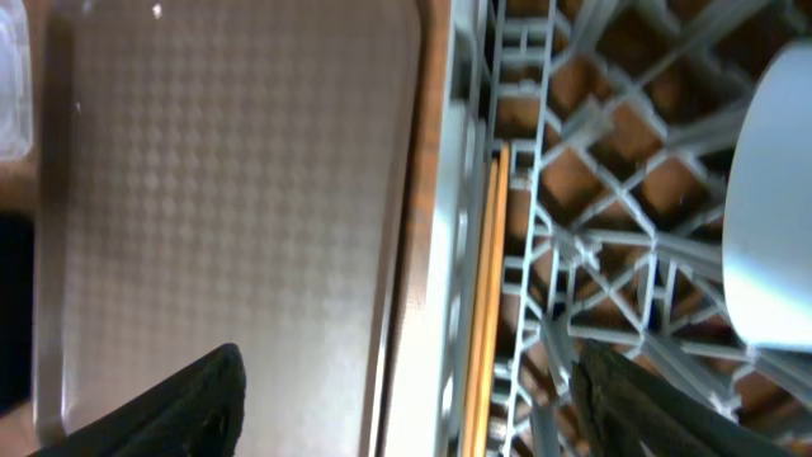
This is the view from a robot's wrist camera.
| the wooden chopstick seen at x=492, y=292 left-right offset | 51 mm to the right |
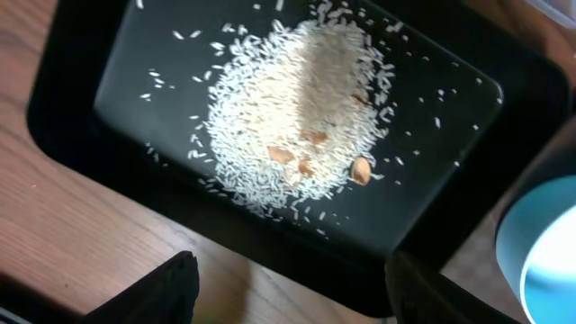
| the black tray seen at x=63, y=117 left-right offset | 147 mm to the left |
